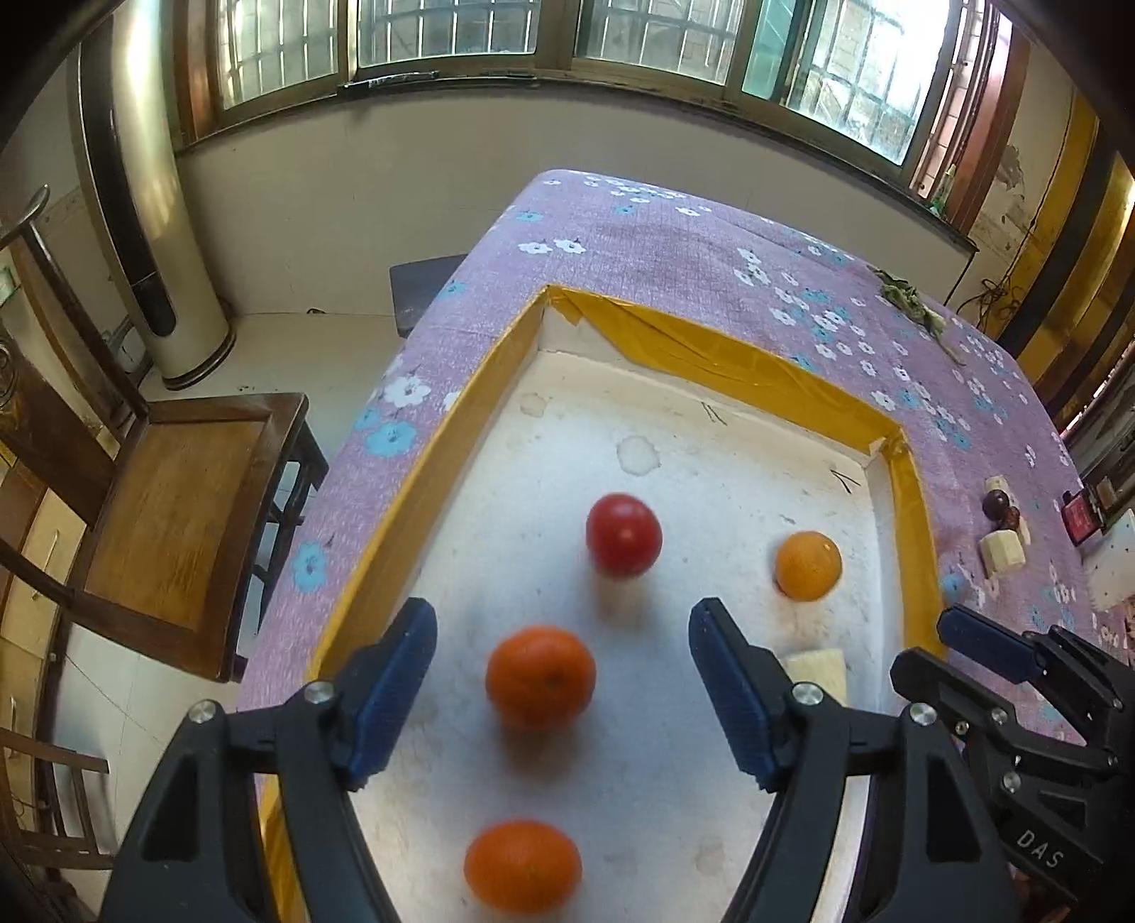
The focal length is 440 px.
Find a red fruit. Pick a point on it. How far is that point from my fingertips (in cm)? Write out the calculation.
Where the fingertips would meet: at (559, 602), depth ~ 13.1 cm
Red fruit: at (623, 534), depth ~ 15.5 cm
Forward = object depth - fingertip depth = 15.5 - 13.1 = 2.4 cm
Right of the fingertips ~ 2.3 cm
Down from the fingertips ~ -1.8 cm
Total distance = sqrt(forward**2 + right**2 + down**2) = sqrt(2.4**2 + 2.3**2 + (-1.8)**2) = 3.8 cm
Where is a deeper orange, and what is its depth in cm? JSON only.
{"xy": [541, 679], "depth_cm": 12.0}
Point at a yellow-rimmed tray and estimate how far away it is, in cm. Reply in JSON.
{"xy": [455, 455], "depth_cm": 16.6}
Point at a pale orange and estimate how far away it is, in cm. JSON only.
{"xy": [807, 566], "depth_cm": 16.0}
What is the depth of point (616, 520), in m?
0.156
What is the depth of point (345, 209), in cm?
105.4
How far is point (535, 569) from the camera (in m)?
0.170
